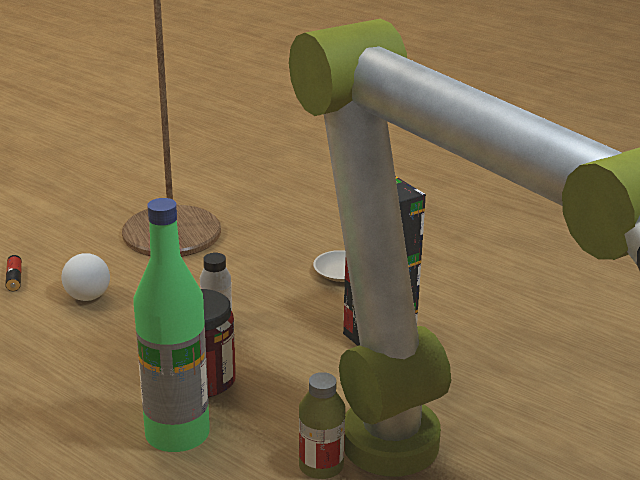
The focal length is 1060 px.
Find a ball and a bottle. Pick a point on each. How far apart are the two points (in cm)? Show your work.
Ball: at (85, 277), depth: about 145.9 cm
Bottle: at (171, 340), depth: about 114.5 cm
Difference in the image plane: about 17.2 cm
Depth difference = 145.9 - 114.5 = 31.4 cm
Distance = sqrt(difference in the image plane^2 + depth difference^2) = sqrt(17.2^2 + 31.4^2) = 35.8 cm
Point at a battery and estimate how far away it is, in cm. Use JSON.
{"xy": [13, 273], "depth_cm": 152.2}
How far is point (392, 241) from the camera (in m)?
1.12
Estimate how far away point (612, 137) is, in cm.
202.5
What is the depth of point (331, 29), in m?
1.08
